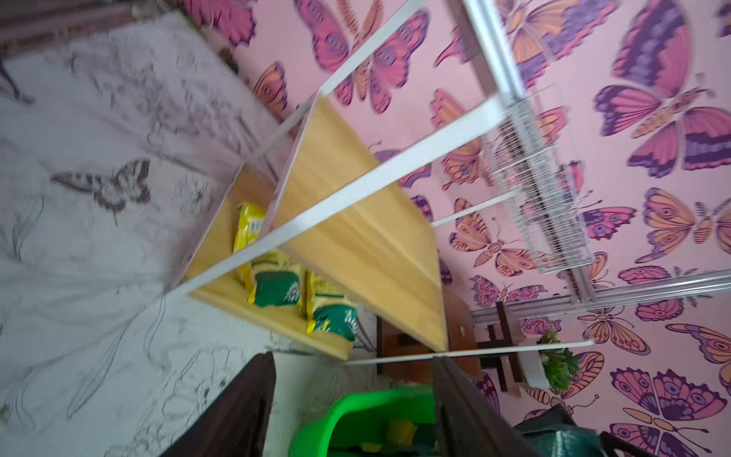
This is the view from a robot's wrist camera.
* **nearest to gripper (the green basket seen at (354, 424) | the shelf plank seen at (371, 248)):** the shelf plank
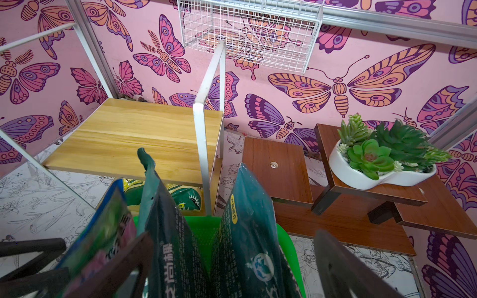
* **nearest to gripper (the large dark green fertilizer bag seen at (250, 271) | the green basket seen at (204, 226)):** the large dark green fertilizer bag
